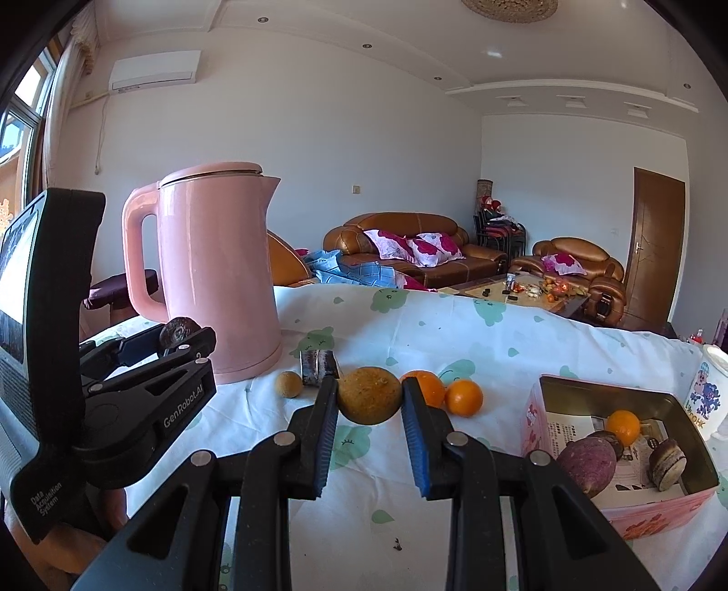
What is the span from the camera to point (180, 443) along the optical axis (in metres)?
0.182

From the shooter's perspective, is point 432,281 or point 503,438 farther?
point 432,281

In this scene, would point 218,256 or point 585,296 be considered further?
point 585,296

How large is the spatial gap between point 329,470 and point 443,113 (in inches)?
172.95

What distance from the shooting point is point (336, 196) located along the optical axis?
2.667 m

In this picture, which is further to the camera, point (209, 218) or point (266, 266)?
point (266, 266)

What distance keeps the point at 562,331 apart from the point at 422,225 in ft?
10.007

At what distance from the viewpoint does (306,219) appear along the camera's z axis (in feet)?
8.370

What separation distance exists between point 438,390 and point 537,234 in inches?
173.41

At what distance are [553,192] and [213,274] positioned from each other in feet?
14.886

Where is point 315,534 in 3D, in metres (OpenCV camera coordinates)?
(-0.032, 0.138, 0.131)

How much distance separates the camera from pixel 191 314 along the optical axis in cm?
25.1

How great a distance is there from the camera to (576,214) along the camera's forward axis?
302.7 cm

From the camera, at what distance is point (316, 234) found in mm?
2662

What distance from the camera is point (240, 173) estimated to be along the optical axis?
23.0 cm

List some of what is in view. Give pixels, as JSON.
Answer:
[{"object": "dark wooden door", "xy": [658, 241]}]

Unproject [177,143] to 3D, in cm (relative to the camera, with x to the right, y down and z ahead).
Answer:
(-154.4, -138.5, 156.8)

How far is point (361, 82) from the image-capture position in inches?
92.22
